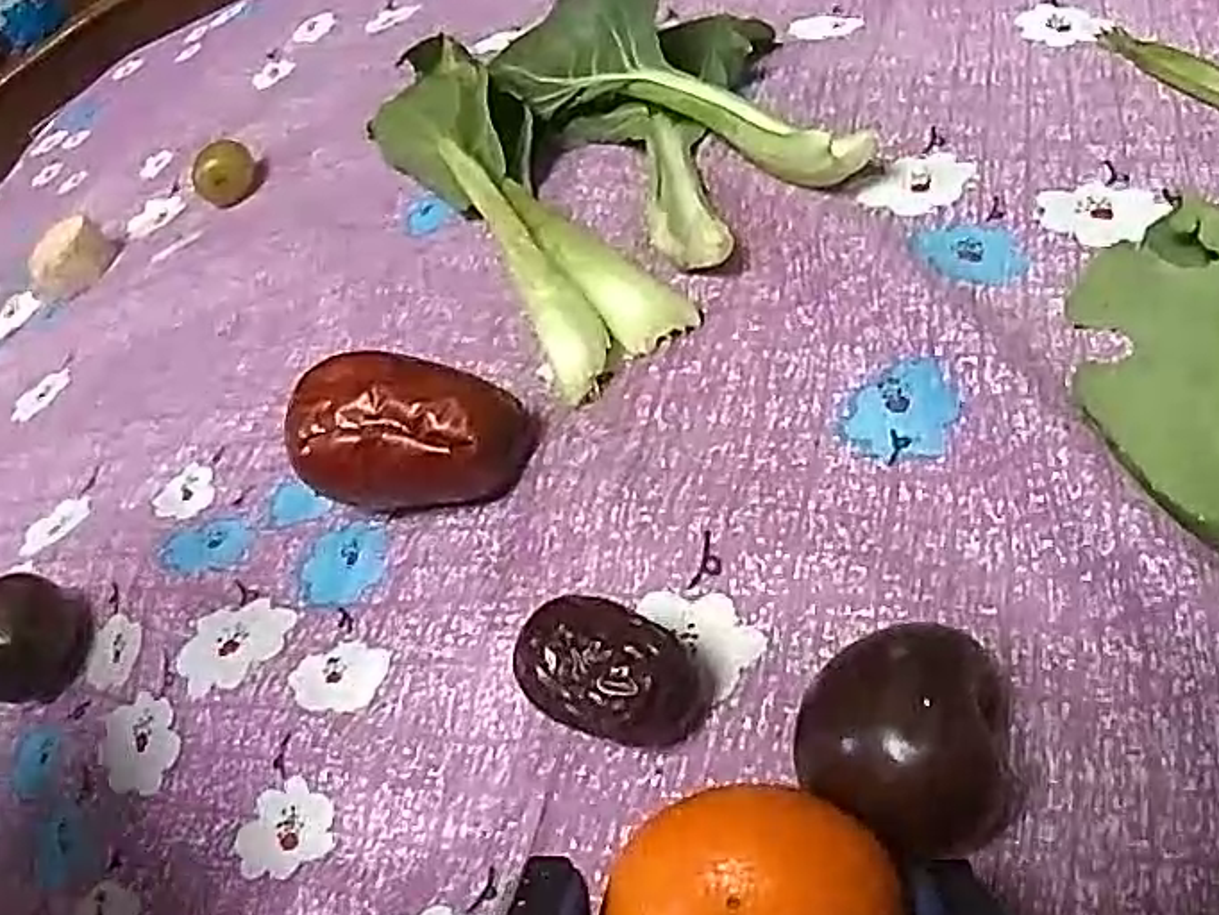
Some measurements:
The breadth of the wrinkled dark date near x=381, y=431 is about 2.7 centimeters.
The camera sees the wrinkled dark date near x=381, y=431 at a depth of 18.5 centimeters.
